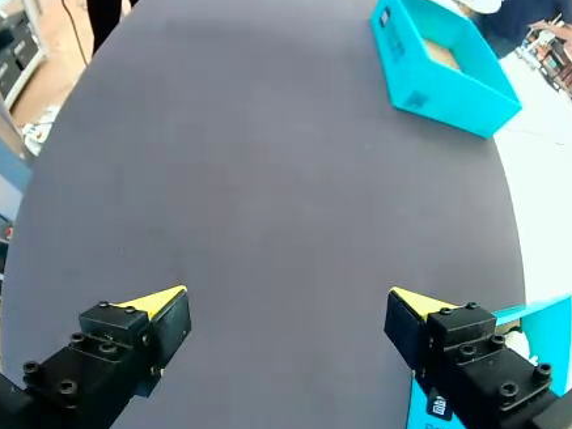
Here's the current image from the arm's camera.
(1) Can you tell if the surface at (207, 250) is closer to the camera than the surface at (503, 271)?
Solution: yes
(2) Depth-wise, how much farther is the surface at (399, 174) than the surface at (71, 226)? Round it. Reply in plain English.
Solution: Estimated 13 centimeters.
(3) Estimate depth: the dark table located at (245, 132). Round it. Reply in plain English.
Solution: 41 centimeters or so.
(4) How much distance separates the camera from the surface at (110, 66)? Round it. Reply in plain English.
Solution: I'd estimate 41 centimeters.
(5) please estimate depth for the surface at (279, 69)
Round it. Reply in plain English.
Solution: About 47 centimeters.
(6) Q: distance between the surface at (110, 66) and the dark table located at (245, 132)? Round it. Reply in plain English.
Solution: Straight line: 33 centimeters.
